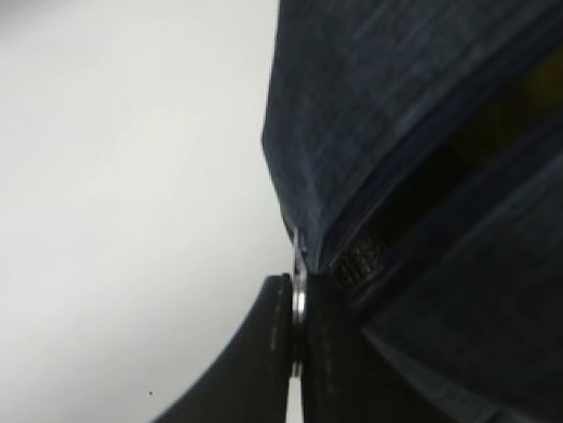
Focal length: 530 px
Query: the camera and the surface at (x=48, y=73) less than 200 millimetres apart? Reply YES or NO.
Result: NO
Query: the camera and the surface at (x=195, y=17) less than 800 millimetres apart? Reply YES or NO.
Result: YES
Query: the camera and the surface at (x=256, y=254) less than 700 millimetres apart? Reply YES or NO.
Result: YES
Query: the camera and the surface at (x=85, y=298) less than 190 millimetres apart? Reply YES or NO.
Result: NO
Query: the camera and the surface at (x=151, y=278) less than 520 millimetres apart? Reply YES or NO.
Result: YES
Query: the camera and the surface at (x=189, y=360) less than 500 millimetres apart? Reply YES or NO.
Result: YES
